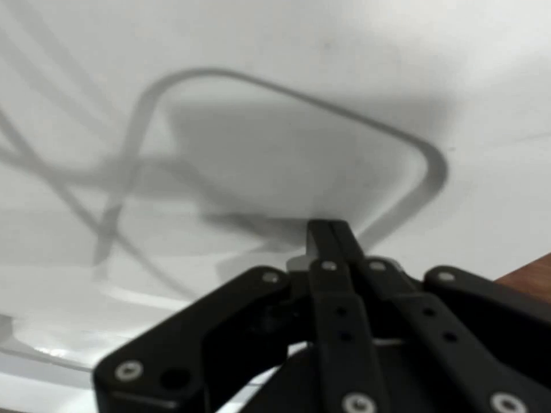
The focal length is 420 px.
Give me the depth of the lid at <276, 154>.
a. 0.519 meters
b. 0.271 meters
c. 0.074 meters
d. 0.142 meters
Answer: d
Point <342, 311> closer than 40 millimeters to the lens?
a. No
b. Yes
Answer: a
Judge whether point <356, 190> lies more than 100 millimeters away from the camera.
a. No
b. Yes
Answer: b
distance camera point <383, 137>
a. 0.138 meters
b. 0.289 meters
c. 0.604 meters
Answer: a
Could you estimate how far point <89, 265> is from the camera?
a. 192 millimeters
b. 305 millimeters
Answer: a
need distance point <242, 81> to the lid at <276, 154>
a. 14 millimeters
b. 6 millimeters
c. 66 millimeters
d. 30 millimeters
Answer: d
